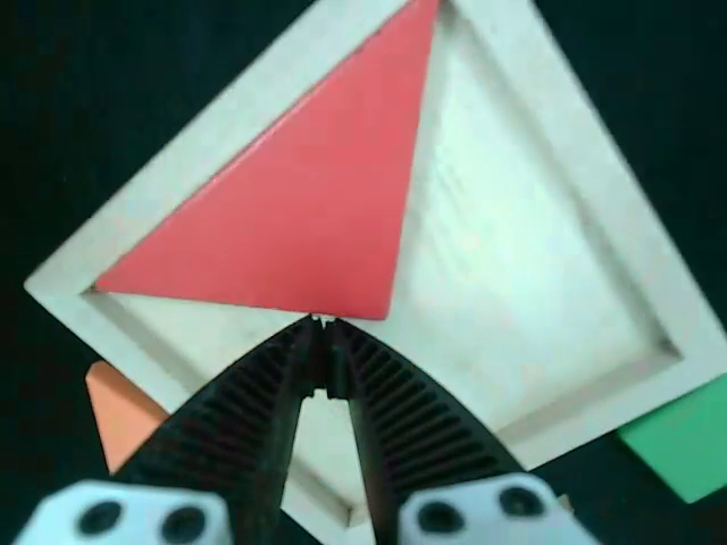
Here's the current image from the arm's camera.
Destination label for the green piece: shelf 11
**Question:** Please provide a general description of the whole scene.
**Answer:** A pale, shallow square tray rests on a dark surface with a red triangular piece inside it. Part of an orange piece is visible at the lower left and part of a green piece at the lower right. The black fingers of a gripper extend over the tray from the bottom of the view.

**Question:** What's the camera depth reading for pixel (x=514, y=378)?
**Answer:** 13.6 centimetres.

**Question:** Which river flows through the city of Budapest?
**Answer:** The Danube

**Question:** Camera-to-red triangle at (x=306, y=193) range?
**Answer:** 11.2 centimetres.

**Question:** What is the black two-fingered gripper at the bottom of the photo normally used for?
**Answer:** It is normally used for grasping and moving objects.

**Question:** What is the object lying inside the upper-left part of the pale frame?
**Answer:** A red triangular piece.

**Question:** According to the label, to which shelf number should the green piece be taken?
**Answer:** Shelf 11

